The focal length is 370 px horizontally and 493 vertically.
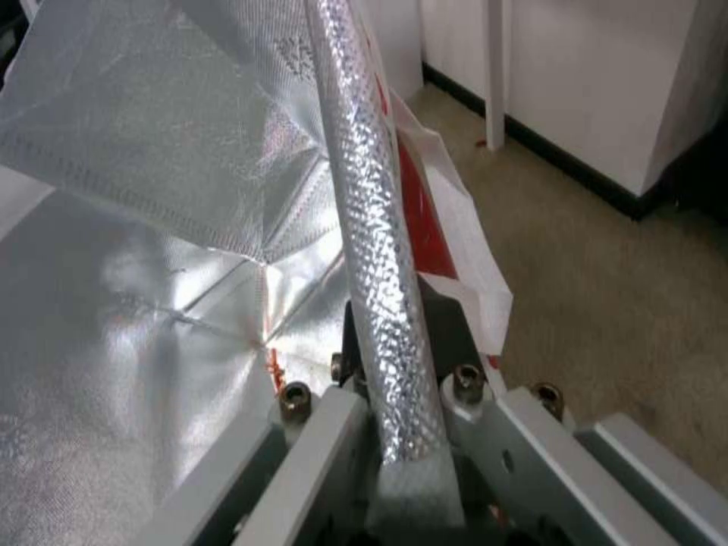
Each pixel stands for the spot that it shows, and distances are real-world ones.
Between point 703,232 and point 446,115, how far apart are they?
79.1 cm

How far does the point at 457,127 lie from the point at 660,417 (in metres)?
0.89

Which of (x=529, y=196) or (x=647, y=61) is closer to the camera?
(x=647, y=61)

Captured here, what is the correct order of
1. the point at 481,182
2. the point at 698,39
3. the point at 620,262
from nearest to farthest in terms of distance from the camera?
the point at 698,39 → the point at 620,262 → the point at 481,182

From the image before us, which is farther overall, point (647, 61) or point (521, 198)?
point (521, 198)

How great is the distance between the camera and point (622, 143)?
871 millimetres

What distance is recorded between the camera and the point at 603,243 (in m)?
0.90

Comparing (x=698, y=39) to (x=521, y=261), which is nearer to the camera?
(x=698, y=39)

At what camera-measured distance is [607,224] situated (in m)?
0.92

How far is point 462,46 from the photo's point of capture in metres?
1.25

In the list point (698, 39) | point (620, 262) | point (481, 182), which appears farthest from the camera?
point (481, 182)

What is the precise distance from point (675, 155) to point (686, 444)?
52.9 cm

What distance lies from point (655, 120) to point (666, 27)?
14.6cm

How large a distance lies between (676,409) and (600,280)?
0.829 feet

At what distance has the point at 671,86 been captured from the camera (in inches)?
28.79

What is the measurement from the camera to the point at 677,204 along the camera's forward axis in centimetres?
89.5

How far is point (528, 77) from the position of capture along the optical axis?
1.04 m

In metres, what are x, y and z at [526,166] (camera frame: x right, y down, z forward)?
(0.485, -0.247, 1.103)

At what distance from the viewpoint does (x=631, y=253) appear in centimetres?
86.4

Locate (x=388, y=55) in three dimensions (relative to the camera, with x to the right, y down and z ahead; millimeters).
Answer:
(86, -616, 1366)

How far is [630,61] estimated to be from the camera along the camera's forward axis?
778mm

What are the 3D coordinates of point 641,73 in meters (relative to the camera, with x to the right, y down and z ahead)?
(0.584, -0.322, 0.767)

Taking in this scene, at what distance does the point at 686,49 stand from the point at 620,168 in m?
0.24
